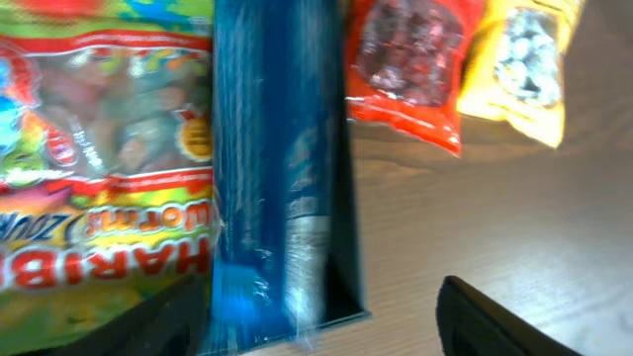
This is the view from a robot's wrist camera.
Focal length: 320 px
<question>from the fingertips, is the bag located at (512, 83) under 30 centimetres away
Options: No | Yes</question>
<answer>Yes</answer>
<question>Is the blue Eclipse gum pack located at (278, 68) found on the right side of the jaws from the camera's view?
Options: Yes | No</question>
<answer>No</answer>
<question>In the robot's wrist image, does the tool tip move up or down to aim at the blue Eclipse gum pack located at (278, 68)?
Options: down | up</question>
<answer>up</answer>
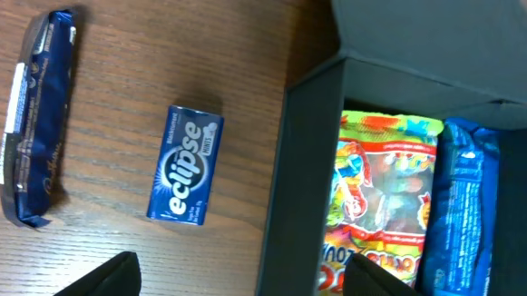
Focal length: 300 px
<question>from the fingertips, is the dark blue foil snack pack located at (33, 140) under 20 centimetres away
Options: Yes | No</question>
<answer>Yes</answer>
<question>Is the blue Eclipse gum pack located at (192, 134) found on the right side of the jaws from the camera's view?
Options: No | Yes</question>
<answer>No</answer>
